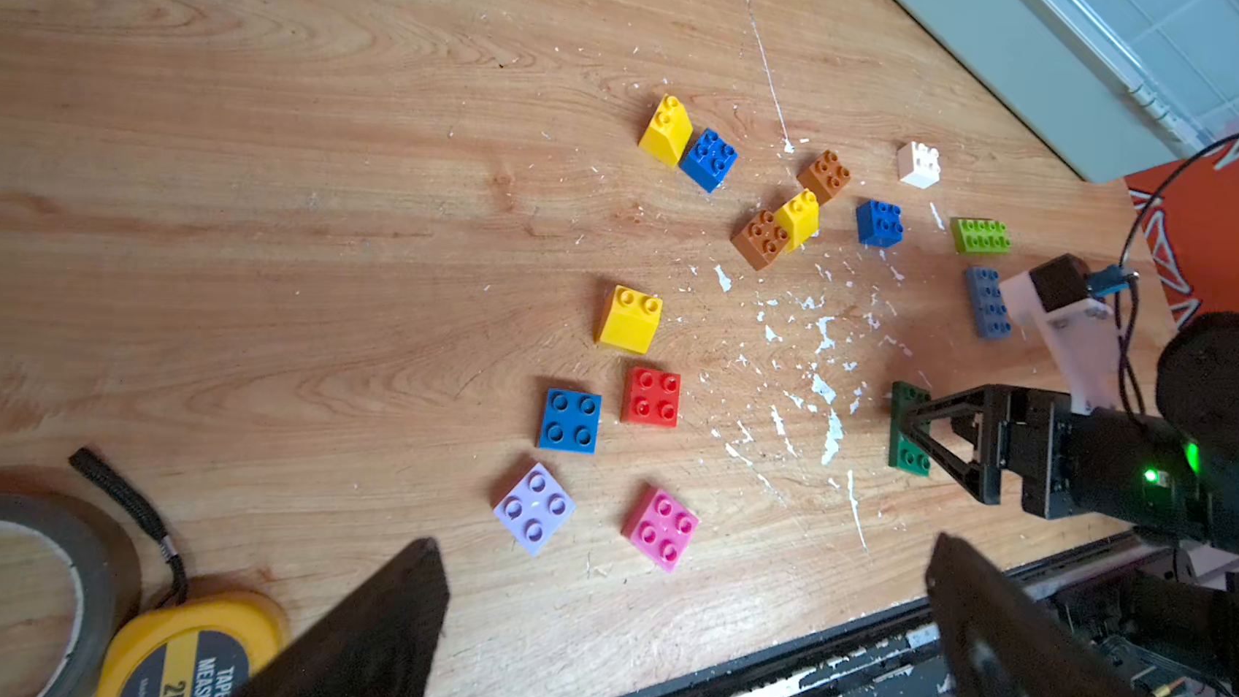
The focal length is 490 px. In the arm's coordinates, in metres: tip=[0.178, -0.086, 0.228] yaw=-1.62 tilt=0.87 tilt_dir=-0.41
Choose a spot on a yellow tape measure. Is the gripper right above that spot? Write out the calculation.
Yellow tape measure: pixel (179, 671)
Where the gripper would land: (544, 496)
Error right in the picture ≈ -0.139 m
Error up in the picture ≈ -0.058 m
Picture right, in the arm's axes = (cos(yaw), sin(yaw)) = (cos(-1.62), sin(-1.62)) = (-0.049, -0.999)
Picture up, in the arm's axes = (-sin(yaw), cos(yaw)) = (0.999, -0.049)
Move = error right × picture right + error up × picture up = -0.139 × (-0.049, -0.999) + (-0.058) × (0.999, -0.049) = (-0.051, 0.142) m
Goal = tip + move = (0.178, -0.086) + (-0.051, 0.142) = (0.127, 0.056) m
Distance to move = √((-0.051)² + 0.142²) = 0.151 m
Lined up (within 0.02 m)? 0.151 ≥ 0.02, so no
